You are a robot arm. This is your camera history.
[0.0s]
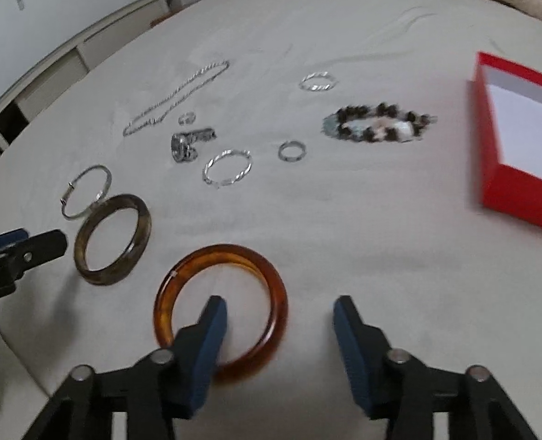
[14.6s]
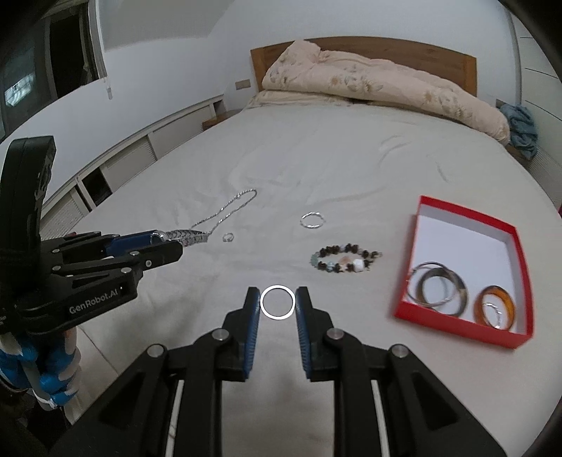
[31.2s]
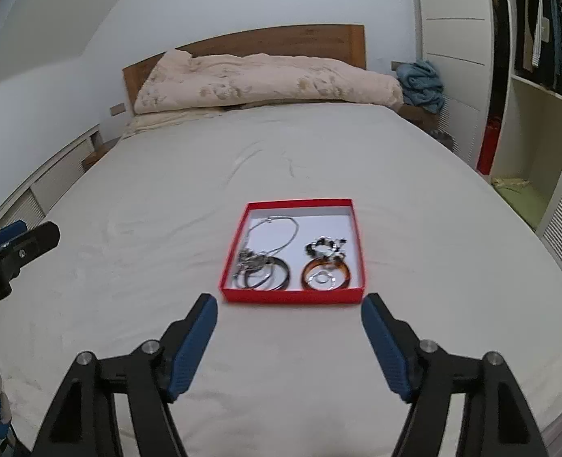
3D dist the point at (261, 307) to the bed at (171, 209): 15 in
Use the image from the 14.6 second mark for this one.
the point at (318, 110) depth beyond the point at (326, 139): 15 in
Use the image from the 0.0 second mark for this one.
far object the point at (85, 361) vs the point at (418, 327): the point at (85, 361)
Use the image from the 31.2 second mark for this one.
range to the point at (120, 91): 59 in
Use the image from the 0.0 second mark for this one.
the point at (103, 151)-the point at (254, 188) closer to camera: the point at (254, 188)
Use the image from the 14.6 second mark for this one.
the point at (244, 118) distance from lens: 43 in
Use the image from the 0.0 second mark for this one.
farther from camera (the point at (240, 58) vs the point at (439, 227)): the point at (240, 58)
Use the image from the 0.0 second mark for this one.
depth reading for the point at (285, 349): 5 in
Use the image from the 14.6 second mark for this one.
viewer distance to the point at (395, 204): 13 in
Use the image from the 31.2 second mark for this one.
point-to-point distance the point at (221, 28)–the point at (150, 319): 72 in
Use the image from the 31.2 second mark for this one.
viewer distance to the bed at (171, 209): 23 in
